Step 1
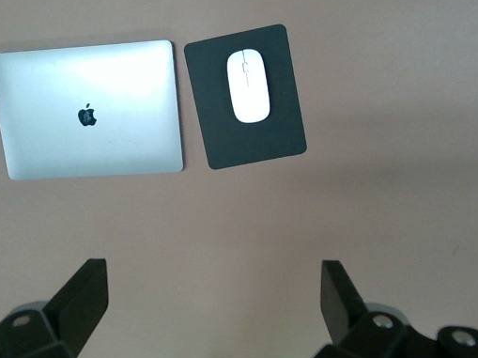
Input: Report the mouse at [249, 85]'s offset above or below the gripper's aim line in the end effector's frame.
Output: 113mm up in the wrist view.
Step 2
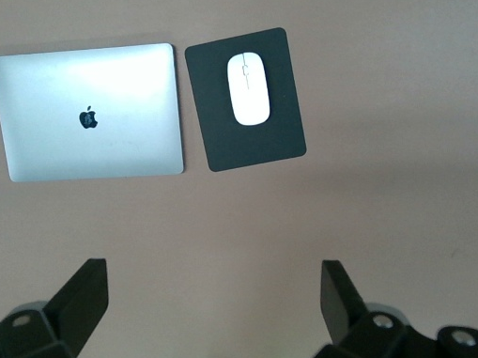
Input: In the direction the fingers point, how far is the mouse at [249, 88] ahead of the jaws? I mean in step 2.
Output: 411mm along the approach axis.
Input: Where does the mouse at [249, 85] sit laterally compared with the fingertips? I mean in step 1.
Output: My estimate is 29mm to the right.
